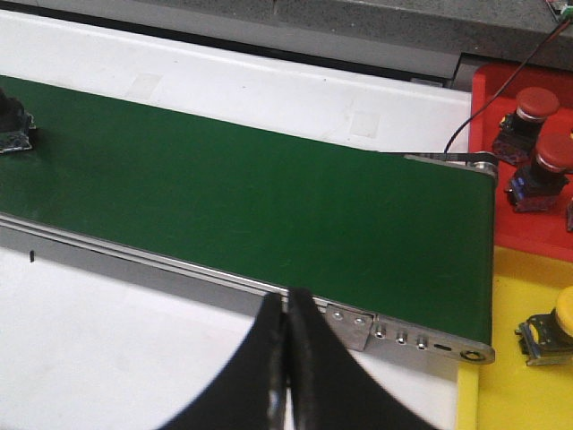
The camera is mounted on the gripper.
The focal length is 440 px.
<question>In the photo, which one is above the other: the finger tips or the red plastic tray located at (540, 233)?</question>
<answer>In the photo, the red plastic tray located at (540, 233) is above the finger tips.</answer>
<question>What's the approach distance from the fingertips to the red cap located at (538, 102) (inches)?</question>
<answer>Along the tool axis, the red cap located at (538, 102) sits beyond the tool tip by 12.7 in.</answer>
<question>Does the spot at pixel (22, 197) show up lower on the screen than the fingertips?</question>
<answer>No.</answer>
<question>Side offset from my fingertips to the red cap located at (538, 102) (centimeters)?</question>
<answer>The left/right displacement of the red cap located at (538, 102) relative to the tool tip is 23.0 cm to the right.</answer>
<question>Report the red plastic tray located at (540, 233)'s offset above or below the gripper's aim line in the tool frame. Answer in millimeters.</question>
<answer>The gripper's vertical error to the red plastic tray located at (540, 233), expressed in its own frame, is 100 mm down.</answer>
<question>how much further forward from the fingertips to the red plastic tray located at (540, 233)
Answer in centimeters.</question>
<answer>In the pointing direction, the distance still to close between the jaws and the red plastic tray located at (540, 233) is 28.4 cm.</answer>
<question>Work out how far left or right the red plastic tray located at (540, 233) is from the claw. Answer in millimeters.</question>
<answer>The off-center distance of the red plastic tray located at (540, 233) from the gripper centerline is 235 mm to the right.</answer>
